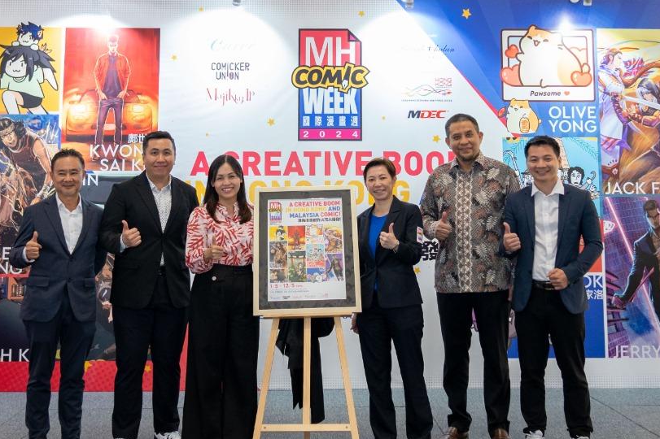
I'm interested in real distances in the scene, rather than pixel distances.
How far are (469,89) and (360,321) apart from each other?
8.97 ft

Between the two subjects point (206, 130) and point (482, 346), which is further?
point (206, 130)

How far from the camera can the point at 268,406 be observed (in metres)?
3.83

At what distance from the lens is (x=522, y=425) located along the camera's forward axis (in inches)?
131

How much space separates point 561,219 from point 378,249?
3.31ft

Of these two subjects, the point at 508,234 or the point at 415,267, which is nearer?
the point at 508,234

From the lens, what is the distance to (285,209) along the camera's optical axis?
2663 mm

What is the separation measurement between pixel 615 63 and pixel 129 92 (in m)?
4.37

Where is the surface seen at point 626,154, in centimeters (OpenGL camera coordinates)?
(262, 57, -454)

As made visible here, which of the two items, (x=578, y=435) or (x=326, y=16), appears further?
(x=326, y=16)

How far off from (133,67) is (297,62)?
1.47 metres

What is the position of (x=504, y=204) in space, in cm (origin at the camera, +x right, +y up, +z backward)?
(103, 9, -302)

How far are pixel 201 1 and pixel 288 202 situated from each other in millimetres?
2848

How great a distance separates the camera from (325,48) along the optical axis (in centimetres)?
458

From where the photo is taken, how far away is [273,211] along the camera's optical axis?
266 centimetres

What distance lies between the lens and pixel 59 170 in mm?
2719

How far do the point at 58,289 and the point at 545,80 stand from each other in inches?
168

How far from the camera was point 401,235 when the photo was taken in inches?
107

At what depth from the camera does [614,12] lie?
4.69 m

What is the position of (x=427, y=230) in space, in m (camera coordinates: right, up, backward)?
(0.58, -0.07, -2.99)

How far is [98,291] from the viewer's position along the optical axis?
424 centimetres
